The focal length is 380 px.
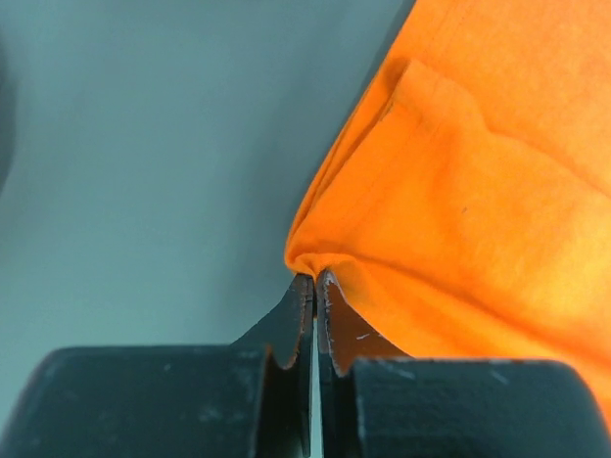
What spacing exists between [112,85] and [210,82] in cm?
3.9

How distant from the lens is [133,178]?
15.8 cm

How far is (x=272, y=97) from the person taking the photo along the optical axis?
0.504 ft

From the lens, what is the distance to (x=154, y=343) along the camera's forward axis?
16.8 cm

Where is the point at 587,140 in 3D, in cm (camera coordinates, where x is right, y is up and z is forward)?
(11.2, 3.5, 14.9)

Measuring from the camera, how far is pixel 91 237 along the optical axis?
16.1 cm

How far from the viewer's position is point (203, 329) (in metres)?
0.17

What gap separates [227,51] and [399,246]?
10.3cm

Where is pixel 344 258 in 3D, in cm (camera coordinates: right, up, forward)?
(1.5, -1.2, 15.2)

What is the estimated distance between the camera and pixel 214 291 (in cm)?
16.5

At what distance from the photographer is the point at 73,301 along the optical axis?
0.539ft

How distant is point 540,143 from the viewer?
0.15 metres

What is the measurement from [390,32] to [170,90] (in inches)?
3.55

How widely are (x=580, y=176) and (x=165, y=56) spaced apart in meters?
0.17

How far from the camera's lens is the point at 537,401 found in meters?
0.03

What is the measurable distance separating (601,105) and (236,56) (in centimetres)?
14.6

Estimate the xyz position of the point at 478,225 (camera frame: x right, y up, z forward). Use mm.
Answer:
(69, 1, 151)

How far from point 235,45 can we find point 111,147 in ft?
0.21
